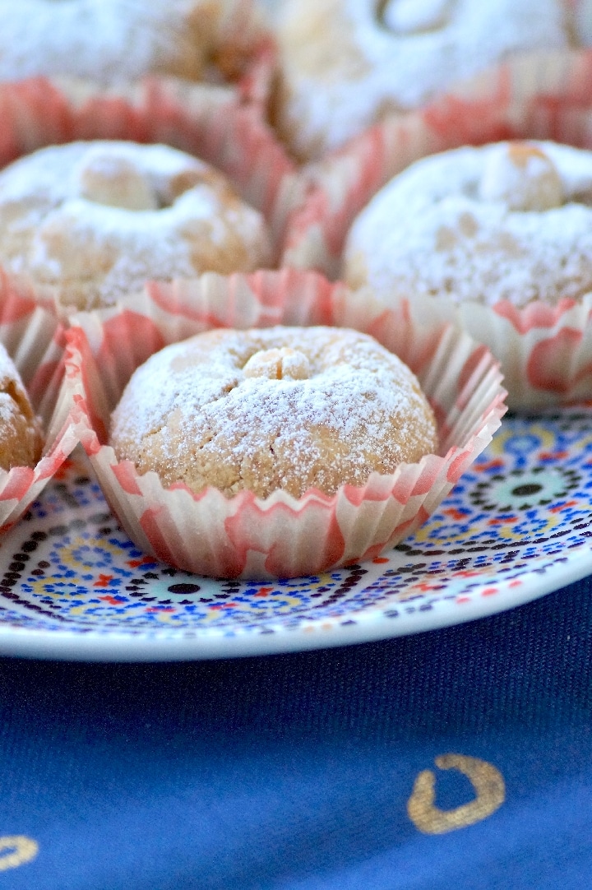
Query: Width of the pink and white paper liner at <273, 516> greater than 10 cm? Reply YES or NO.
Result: NO
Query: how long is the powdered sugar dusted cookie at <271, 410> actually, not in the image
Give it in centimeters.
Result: 4.4 cm.
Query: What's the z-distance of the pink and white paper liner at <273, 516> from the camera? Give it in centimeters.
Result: Around 19.1 cm.
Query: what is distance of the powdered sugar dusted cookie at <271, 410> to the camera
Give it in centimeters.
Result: Looks like 20.2 cm.
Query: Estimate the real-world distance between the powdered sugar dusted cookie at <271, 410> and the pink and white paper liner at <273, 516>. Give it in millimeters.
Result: That's roughly 18 mm.
